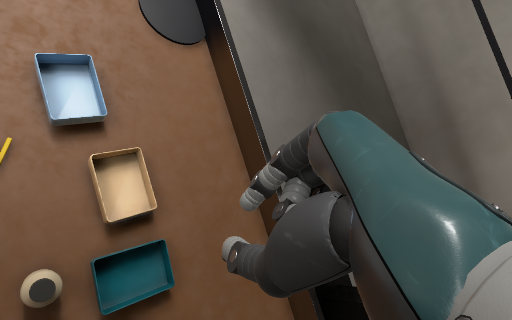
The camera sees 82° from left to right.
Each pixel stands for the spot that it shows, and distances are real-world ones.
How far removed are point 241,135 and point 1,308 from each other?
0.777 meters

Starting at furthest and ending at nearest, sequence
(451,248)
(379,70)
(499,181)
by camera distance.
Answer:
(379,70)
(499,181)
(451,248)

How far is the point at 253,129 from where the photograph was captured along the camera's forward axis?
102.4 centimetres

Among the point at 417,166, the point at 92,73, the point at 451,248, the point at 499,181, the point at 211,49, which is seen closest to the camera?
the point at 451,248

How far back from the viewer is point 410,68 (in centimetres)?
374.0

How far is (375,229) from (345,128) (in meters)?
0.050

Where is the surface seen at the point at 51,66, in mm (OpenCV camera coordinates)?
(-550, -251, 797)

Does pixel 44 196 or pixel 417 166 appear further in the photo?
pixel 44 196

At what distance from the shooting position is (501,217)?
7.3 centimetres

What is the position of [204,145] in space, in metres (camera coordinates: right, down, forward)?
(-0.177, -0.050, 1.017)

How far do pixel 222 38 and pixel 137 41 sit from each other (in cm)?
28.6

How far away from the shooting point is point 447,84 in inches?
136.64

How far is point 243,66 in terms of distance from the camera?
2513mm

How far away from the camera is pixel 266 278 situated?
122 millimetres

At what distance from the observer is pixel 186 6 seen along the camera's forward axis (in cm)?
110.5

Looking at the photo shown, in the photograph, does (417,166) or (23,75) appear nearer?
(417,166)

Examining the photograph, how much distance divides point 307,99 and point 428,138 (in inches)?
74.29

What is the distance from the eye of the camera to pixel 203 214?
949 millimetres

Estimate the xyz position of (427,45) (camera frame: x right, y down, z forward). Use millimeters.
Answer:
(2054, -1371, 3551)

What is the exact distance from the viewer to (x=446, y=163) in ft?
11.920

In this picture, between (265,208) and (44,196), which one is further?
(265,208)

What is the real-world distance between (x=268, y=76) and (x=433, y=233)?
270.7 cm

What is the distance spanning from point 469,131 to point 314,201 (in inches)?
161.47
